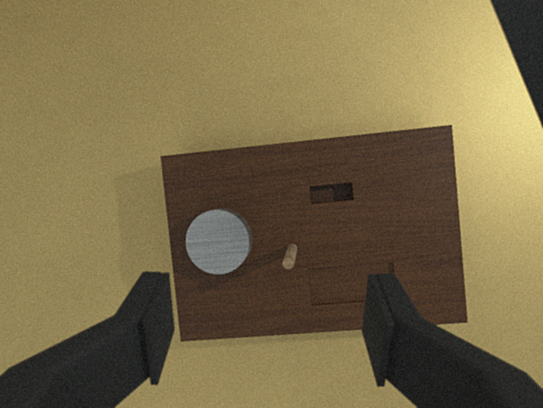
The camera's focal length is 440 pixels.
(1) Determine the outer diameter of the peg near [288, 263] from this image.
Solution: 0.3 inches
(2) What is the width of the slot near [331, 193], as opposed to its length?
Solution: 0.5 inches
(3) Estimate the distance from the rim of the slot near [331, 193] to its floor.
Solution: 0.5 inches
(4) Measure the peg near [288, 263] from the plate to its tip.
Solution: 2.3 inches
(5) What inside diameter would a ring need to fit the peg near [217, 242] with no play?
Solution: 1.8 inches
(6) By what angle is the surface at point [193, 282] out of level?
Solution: 0°
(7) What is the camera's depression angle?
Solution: 84°
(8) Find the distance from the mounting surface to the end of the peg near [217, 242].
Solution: 0.7 inches
